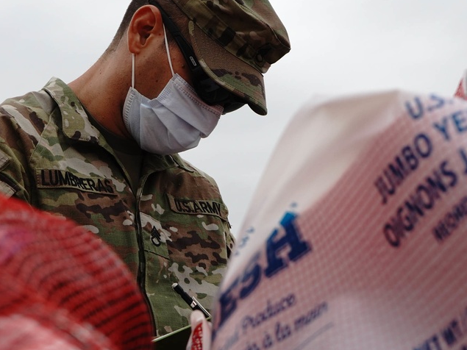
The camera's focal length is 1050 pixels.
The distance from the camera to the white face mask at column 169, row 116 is 138.7 cm.
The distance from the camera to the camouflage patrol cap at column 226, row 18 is 139.7 cm.
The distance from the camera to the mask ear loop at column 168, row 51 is 139.7 cm.
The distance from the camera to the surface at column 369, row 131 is 75.4 cm.
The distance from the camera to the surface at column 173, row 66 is 139.8 cm.
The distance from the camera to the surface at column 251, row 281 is 76.2 cm.
